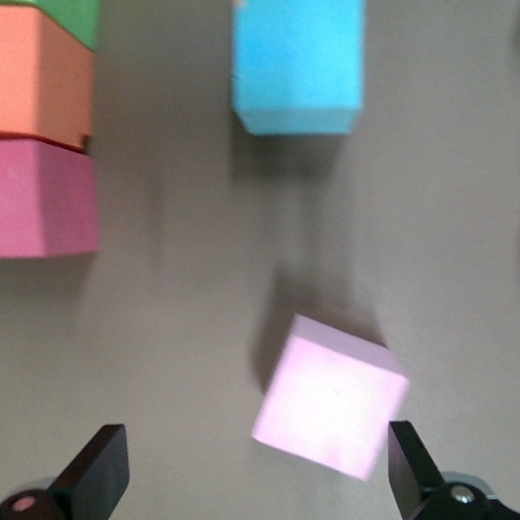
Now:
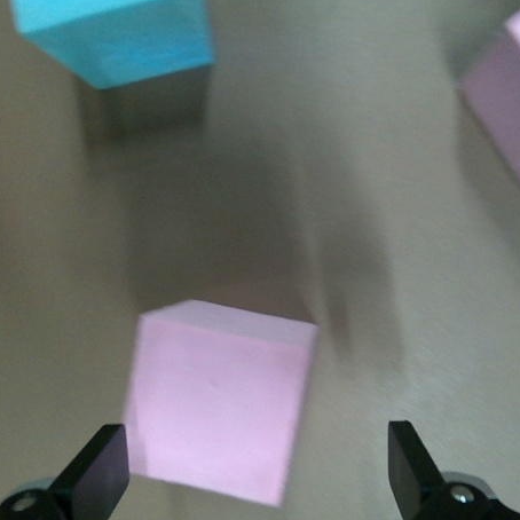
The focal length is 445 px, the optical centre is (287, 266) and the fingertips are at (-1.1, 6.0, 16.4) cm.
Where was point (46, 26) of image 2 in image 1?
[257, 108]
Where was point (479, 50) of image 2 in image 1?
out of view
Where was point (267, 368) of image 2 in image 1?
[377, 387]
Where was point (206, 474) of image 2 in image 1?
[318, 452]
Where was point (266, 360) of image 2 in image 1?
[376, 382]
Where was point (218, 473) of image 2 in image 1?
[327, 452]
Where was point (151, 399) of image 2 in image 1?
[290, 394]
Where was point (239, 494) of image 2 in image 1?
[340, 468]
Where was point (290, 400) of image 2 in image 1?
[388, 411]
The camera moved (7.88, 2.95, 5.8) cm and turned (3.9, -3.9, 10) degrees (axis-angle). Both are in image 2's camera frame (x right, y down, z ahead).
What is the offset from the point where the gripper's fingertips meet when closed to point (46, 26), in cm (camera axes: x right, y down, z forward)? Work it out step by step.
In image 1: (257, 108)
Lens distortion: small
Without the rotation = (257, 108) rotated by (-3.9, 3.9, -10) degrees = (264, 147)
Parallax in x = 264 - 46 = 218 px
Pixels from centre = 264 - 287 = -23 px
Depth = (focal length · move right - pixels from centre · move ahead) / parallax = (445 · 7.88 - (-23) · 5.8) / 218 = (3506.6 - (-133.4)) / 218 = 3640 / 218 = 16.7 cm
Right of the camera ≈ -9.2 cm
Down from the camera ≈ -9.1 cm
From the fingertips = (right, down, depth) - fingertips = (-9.2, -9.1, 16.7) - (-1.1, 6.0, 16.4) = (-8.1, -15.1, 0.3) cm
Would the fingertips close on that exact spot? no
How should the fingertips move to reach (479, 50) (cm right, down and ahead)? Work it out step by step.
In image 1: out of view, so can't triangulate
Depth ≈ 20.5 cm
Right of the camera ≈ 8.9 cm
Down from the camera ≈ -10.1 cm
From the fingertips = (right, down, depth) - fingertips = (8.9, -10.1, 20.5) - (-1.1, 6.0, 16.4) = (10.0, -16.1, 4.1) cm
Would the fingertips close on that exact spot? no
